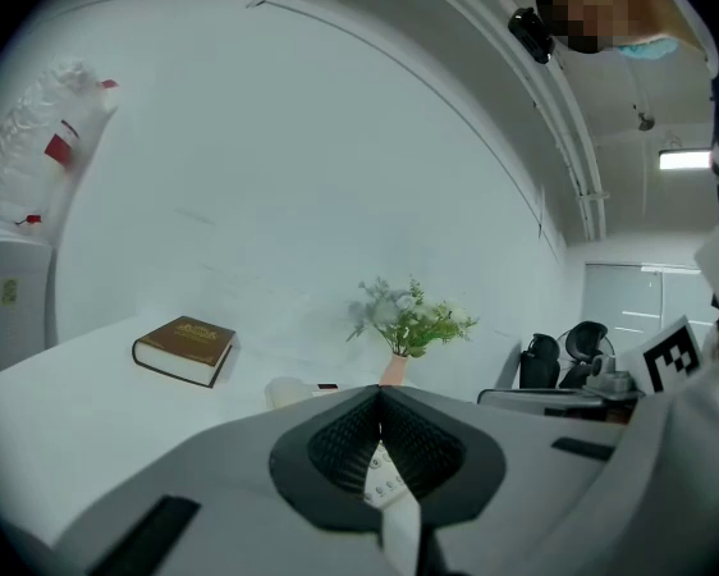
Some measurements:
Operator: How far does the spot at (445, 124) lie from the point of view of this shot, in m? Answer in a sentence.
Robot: The spot at (445, 124) has a depth from the camera of 0.750 m.
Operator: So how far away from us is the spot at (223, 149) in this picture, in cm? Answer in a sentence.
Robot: From the lens, the spot at (223, 149) is about 42.8 cm away.
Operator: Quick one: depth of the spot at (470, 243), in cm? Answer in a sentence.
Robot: The range from the camera to the spot at (470, 243) is 84.3 cm.
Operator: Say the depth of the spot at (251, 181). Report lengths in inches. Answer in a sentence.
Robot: The spot at (251, 181) is at a depth of 18.6 in.
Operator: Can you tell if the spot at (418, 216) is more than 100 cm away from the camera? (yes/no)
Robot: No.
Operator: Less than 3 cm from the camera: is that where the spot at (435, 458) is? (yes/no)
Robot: No.
